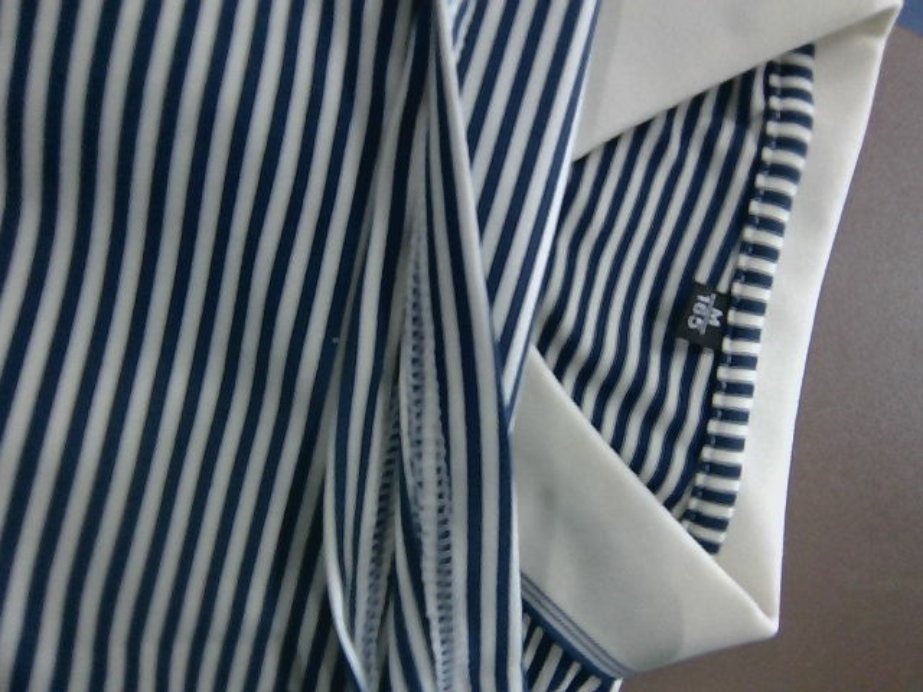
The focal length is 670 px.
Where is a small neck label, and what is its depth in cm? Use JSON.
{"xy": [703, 317], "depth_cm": 15.9}
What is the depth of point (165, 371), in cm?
12.7
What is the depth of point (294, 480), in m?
0.136
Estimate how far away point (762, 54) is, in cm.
15.4
